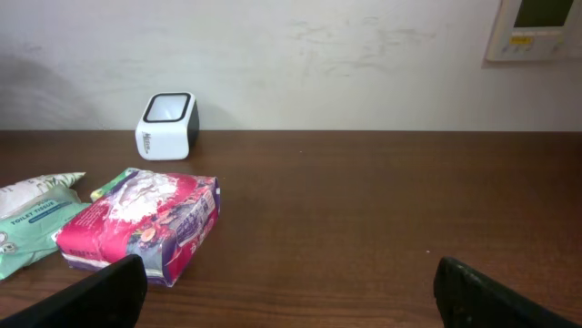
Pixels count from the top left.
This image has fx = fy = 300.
**What's the camera's distance to the point at [374, 54]?**
around 551 millimeters

**Which is closer to where the photo was taken from, the point at [104, 21] or the point at [70, 211]?**
the point at [70, 211]

**Can you tell how much farther the camera is from the point at [105, 251] than from the point at [80, 298]?**
around 212 millimeters

**What distance is the point at [558, 62] from the camera at?**
around 540 millimeters

